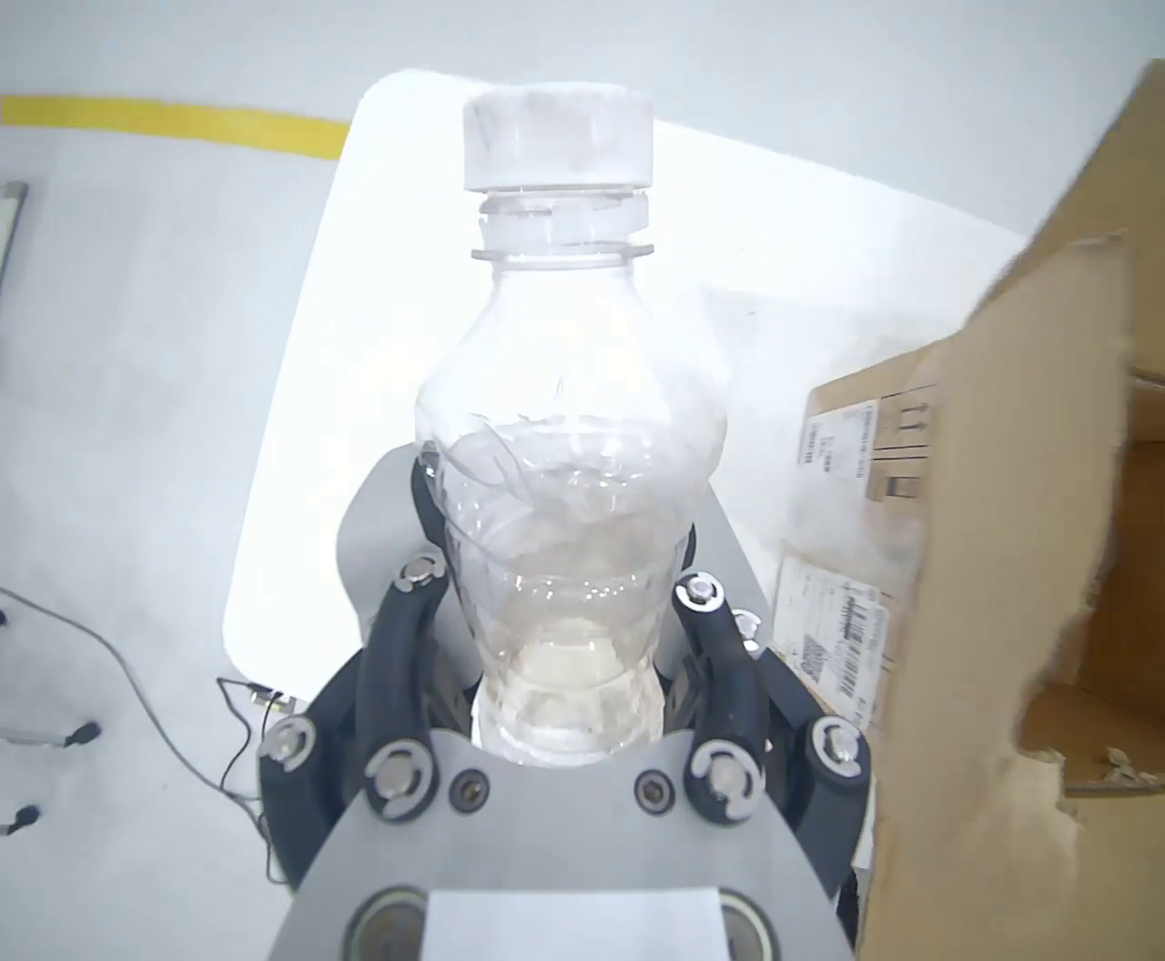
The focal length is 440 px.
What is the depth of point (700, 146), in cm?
36.3
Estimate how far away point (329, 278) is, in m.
0.387
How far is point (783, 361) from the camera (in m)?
0.367
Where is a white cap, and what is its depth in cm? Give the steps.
Pixel: (540, 135)
Endpoints: (557, 83), (559, 185)
Size in the image = √((559 − 557)² + (185 − 83)²) = 102 px
Real size ≈ 1.6 cm
Depth = focal length × real size ÷ size in the image = 440 × 1.6 ÷ 102 = 6.9 cm
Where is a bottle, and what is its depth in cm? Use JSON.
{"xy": [572, 425], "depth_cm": 8.1}
